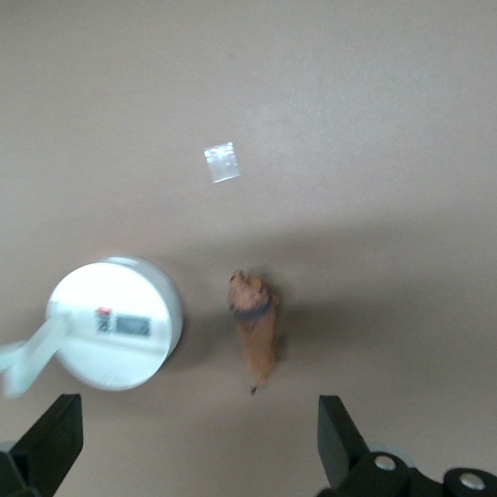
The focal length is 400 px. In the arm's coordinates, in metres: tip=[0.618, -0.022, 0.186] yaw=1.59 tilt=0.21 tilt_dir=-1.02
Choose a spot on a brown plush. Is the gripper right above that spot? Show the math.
Brown plush: pixel (252, 302)
Going straight down, the gripper lands at: (244, 306)
Offset right in the image ≈ 0.005 m
Offset up in the image ≈ 0.002 m
Image right, in the arm's axes = (cos(yaw), sin(yaw)) = (cos(1.59), sin(1.59)) = (-0.019, 1.000)
Image up, in the arm's axes = (-sin(yaw), cos(yaw)) = (-1.000, -0.019)
Move = offset right × image right + offset up × image up = 0.005 × (-0.019, 1.000) + 0.002 × (-1.000, -0.019) = (-0.002, 0.005) m
Goal = tip + move = (0.618, -0.022) + (-0.002, 0.005) = (0.616, -0.017) m
Length of the move = √((-0.002)² + 0.005²) = 0.005 m
Lined up (within 0.02 m)? 0.005 < 0.02, so yes
